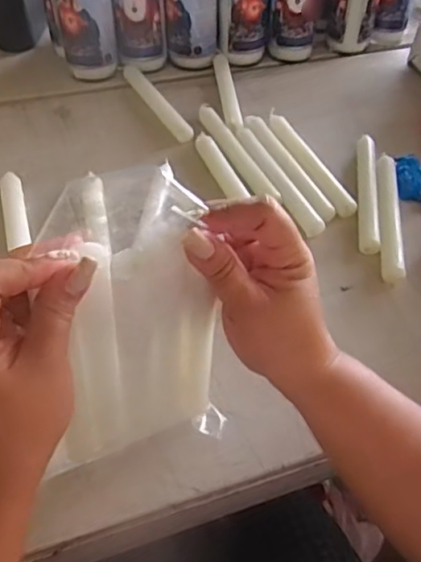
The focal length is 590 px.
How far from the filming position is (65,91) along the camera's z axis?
838 mm

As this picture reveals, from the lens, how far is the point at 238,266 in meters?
0.312

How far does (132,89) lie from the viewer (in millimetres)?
817

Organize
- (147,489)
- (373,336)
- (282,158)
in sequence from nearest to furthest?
(147,489), (373,336), (282,158)

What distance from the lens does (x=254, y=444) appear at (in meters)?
0.469

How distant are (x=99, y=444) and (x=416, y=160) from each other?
51.4 cm

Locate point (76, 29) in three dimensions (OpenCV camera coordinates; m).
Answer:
(-0.180, -0.340, 0.797)

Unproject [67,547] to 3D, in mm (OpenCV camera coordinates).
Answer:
(-101, 189, 423)

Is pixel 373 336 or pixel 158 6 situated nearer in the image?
pixel 373 336

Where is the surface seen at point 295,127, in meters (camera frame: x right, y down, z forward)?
(0.109, -0.197, 0.748)

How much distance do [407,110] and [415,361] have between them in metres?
0.432

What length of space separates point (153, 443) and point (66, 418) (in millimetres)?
171

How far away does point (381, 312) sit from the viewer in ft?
1.812

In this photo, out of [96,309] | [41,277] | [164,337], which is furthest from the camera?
[164,337]

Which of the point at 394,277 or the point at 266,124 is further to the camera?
the point at 266,124

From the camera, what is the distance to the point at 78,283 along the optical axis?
28.7 cm

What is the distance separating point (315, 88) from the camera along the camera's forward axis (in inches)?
32.96

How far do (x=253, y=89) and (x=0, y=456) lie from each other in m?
0.663

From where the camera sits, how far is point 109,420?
16.28 inches

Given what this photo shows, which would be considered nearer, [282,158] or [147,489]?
[147,489]

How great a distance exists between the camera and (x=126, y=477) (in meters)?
0.446

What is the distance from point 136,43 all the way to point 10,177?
1.035ft

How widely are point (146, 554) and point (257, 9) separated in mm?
723
